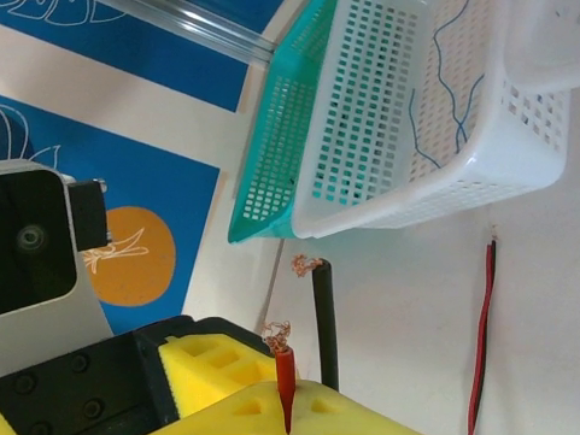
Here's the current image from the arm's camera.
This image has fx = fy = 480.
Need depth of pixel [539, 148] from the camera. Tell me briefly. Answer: That's 29.2 centimetres.
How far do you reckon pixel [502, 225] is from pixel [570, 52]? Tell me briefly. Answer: Roughly 15.0 centimetres.
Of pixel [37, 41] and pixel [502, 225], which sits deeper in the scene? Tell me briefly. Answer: That's pixel [37, 41].
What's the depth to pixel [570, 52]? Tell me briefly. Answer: The camera is 24.2 centimetres from pixel [570, 52].
